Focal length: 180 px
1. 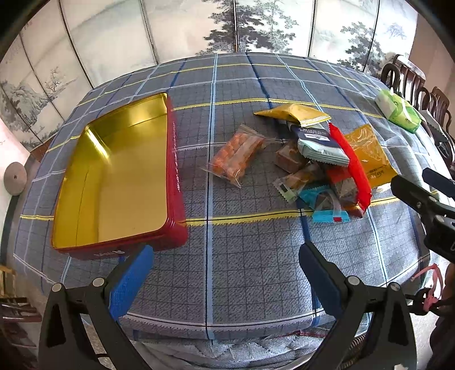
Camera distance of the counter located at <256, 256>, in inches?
~6.3 inches
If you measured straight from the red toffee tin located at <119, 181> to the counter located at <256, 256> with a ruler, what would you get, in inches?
~8.1 inches
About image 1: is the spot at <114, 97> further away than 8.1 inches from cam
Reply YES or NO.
YES
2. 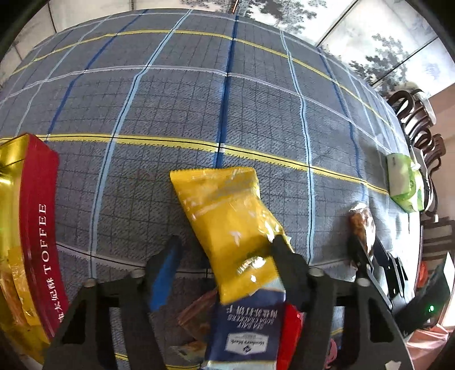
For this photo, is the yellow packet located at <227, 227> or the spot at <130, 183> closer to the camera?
the yellow packet located at <227, 227>
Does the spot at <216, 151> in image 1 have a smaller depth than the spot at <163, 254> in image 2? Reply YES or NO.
NO
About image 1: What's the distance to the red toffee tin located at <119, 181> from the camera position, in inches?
~8.6 inches
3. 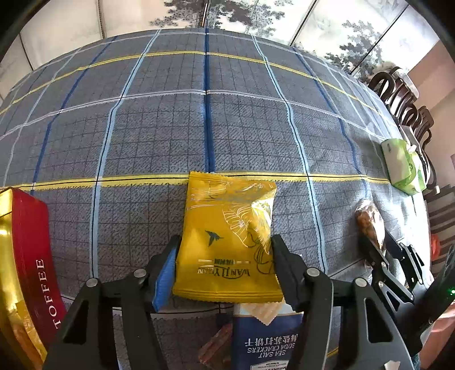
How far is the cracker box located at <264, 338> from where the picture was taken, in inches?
~3.2 inches
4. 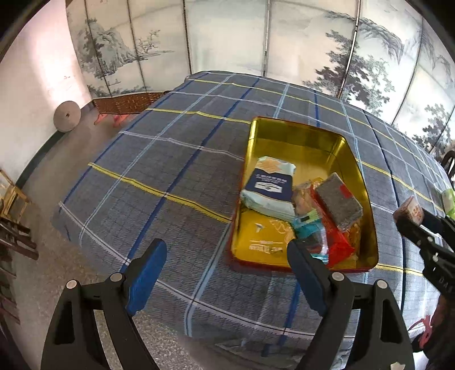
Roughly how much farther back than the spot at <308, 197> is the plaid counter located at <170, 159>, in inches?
~4.2 inches
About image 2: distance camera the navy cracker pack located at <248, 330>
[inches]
~3.5 inches
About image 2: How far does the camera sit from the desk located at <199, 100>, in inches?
~6.4 inches
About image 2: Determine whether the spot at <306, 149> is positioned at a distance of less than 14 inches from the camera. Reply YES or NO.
YES
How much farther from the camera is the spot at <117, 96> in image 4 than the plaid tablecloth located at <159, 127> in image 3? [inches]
45.2 inches
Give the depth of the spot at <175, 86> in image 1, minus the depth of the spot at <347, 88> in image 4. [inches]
-14.6 inches
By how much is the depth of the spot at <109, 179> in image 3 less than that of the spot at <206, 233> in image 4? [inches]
3.2 inches
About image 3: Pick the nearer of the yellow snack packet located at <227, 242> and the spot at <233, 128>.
the yellow snack packet located at <227, 242>
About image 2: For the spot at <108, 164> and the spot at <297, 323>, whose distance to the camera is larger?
the spot at <108, 164>
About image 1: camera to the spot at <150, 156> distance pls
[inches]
~9.3 inches
